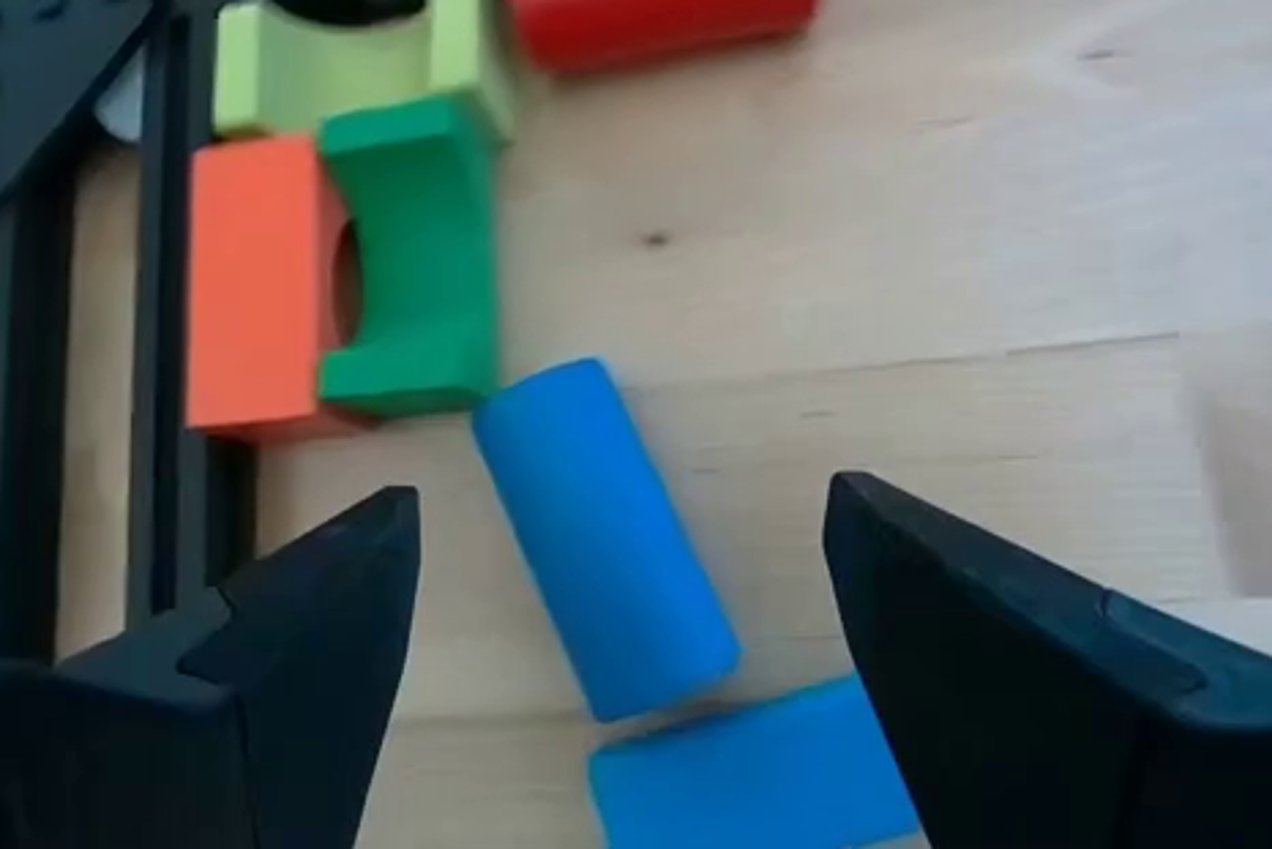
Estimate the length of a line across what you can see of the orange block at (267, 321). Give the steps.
Real span ~ 6.4 cm
Edge pixels: (267, 137), (267, 429)
Span in pixels = 429 - 137 = 292 px
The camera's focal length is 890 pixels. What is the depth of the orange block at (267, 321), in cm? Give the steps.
Depth = focal length * real span / span in pixels = 890 * 6.4 / 292 = 19.5 cm
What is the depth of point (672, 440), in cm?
18.8
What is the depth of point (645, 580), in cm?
15.8
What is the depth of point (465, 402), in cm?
18.9
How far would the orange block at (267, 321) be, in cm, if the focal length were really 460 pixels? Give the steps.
Depth = focal length * real span / span in pixels = 460 * 6.4 / 292 = 10.1 cm
